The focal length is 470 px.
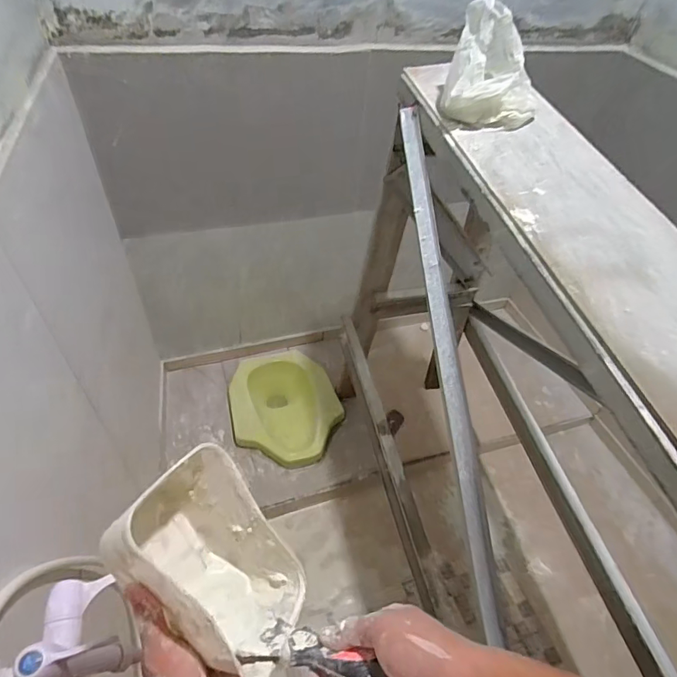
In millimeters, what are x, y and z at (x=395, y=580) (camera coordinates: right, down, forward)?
(153, 656, 1247)

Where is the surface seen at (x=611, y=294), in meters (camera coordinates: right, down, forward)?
(0.312, -0.050, 0.532)

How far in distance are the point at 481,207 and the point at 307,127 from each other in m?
0.857

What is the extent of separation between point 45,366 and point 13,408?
0.118m

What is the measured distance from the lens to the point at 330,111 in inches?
52.51

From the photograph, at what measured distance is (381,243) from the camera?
43.25 inches

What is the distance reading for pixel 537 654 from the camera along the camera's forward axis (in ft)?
3.895

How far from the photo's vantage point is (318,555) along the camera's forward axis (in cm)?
138.1

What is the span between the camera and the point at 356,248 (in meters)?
1.636

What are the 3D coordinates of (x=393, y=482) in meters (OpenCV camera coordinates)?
(0.123, 0.325, 1.041)

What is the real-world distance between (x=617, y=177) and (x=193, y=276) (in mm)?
1237

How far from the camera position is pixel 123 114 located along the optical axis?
3.818 ft

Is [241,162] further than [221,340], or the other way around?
[221,340]

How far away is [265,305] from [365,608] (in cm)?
103.6

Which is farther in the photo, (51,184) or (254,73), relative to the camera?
(254,73)

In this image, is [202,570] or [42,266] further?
[42,266]

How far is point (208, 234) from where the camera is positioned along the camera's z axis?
149.2 centimetres

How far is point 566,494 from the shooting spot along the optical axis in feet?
3.476

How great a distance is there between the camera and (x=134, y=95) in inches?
45.33

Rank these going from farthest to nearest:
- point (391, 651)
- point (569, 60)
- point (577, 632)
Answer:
point (569, 60)
point (577, 632)
point (391, 651)

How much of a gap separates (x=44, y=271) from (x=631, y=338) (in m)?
0.875

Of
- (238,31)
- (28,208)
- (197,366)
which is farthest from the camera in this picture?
(197,366)

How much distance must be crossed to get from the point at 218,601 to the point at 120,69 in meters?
1.156
